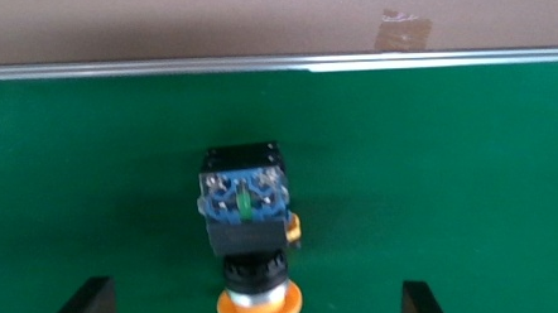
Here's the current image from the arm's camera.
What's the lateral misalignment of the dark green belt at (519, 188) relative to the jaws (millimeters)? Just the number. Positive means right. 119
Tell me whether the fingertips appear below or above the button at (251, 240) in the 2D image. below
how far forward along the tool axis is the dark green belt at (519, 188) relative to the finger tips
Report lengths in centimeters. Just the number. 6.9
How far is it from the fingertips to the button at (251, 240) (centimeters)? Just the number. 3.1
